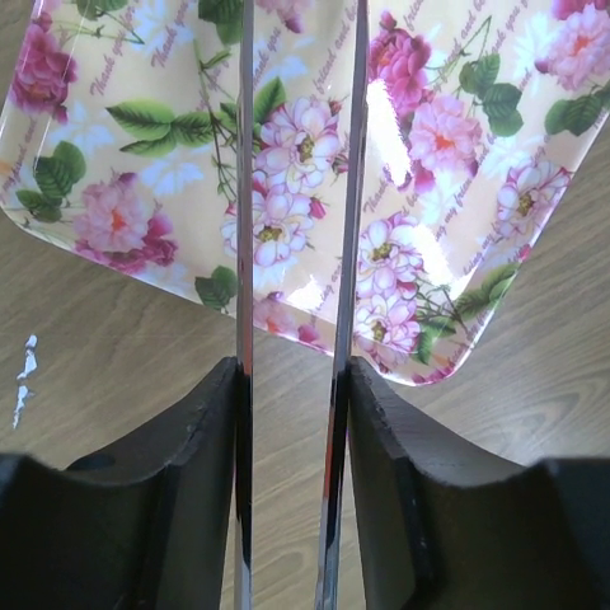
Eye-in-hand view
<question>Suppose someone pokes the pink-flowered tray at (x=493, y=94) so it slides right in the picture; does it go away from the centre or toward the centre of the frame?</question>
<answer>away from the centre</answer>
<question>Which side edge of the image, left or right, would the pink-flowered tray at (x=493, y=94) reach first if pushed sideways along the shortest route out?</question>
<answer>right</answer>
